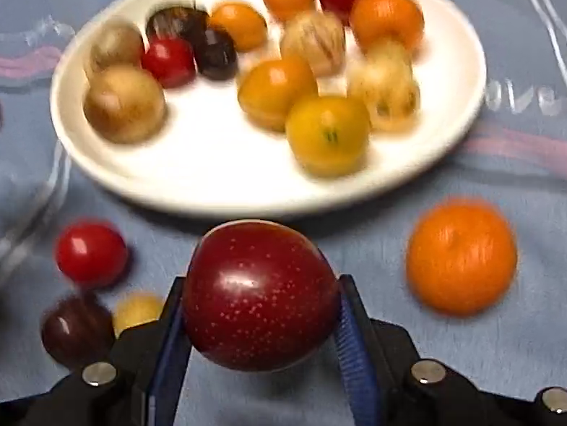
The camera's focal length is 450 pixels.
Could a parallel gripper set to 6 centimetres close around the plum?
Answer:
Yes
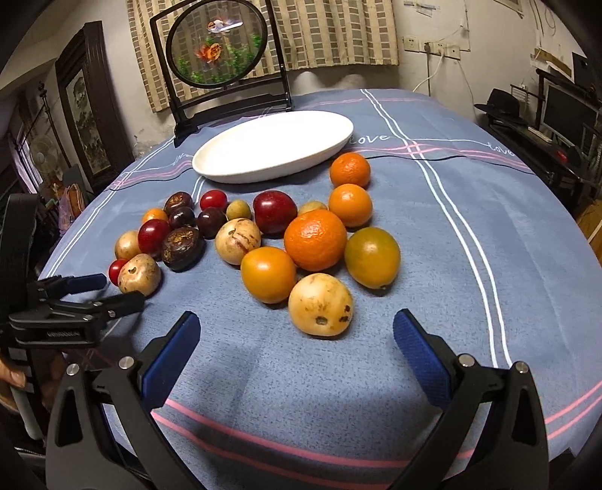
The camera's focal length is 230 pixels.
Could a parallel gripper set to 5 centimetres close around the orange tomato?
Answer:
Yes
